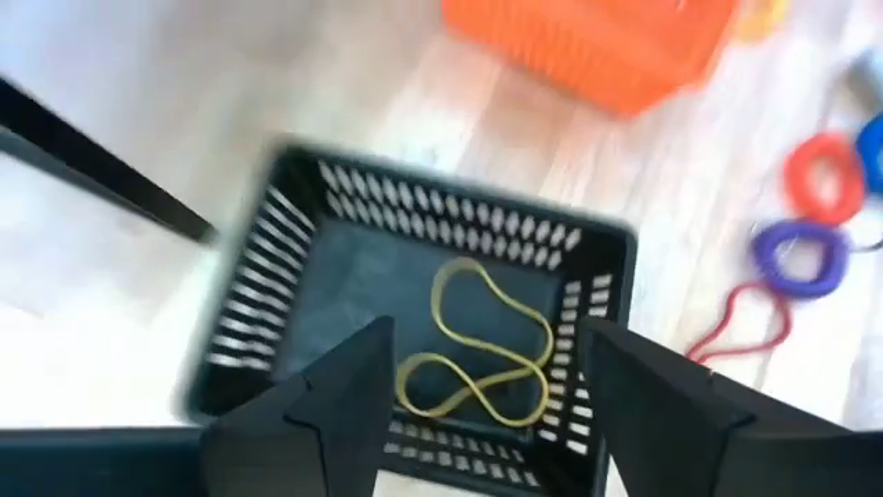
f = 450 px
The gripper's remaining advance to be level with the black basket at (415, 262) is 4.7 inches.
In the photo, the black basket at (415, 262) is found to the left of the gripper.
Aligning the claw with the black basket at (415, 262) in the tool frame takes 1.0 inches left and 1.1 inches down.
